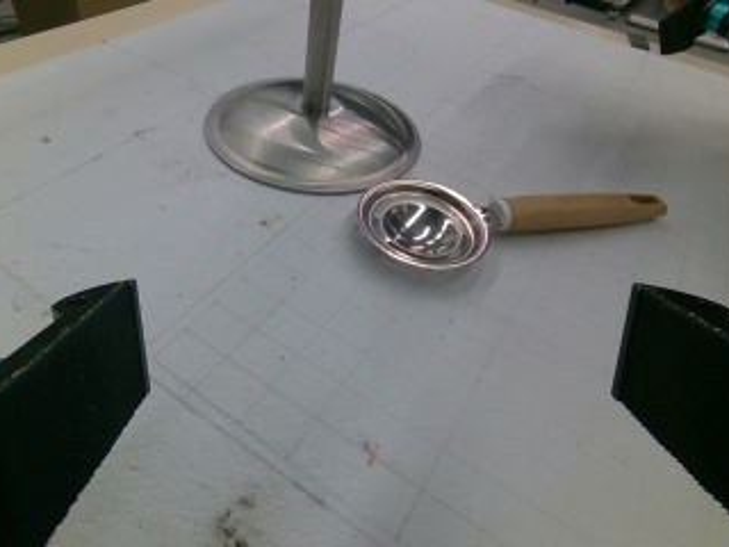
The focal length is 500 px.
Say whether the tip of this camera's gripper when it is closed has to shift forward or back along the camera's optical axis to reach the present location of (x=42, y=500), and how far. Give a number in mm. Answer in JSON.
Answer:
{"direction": "back", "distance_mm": 54}

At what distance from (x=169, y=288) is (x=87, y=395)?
165 mm

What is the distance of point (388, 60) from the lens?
446 millimetres

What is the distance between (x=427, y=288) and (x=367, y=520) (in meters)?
0.12

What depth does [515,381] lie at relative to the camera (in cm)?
22.4

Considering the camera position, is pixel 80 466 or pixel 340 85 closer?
pixel 80 466

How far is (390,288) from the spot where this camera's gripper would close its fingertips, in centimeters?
13.8

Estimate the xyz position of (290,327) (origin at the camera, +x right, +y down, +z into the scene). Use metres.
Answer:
(-0.034, 0.024, 0.224)

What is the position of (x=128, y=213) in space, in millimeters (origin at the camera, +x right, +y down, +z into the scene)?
(-128, -33, 259)

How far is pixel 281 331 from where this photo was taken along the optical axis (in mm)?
221

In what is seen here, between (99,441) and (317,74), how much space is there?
0.28 meters

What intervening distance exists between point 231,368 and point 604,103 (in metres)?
0.41

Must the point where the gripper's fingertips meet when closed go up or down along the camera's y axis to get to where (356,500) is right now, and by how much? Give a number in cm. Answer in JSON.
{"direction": "down", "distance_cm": 7.3}

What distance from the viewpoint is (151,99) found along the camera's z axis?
0.34m

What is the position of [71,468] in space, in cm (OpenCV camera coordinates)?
(-4.2, 2.8, 6.7)

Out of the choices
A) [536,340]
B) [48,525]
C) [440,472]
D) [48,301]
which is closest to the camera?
[48,525]

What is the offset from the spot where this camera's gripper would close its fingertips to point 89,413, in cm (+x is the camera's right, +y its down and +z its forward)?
(-4.3, 1.4, -4.2)

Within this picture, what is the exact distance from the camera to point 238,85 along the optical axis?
14.68 inches

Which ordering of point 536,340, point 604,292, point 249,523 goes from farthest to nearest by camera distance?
point 604,292
point 536,340
point 249,523

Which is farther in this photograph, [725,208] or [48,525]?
[725,208]

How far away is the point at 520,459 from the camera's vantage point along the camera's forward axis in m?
0.20

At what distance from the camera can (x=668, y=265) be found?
30.1 centimetres

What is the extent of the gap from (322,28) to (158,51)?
0.596 ft

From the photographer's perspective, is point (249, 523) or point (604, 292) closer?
point (249, 523)

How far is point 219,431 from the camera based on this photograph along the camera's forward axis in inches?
7.26

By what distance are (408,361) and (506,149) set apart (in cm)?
21.2

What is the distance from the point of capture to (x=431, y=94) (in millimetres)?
411
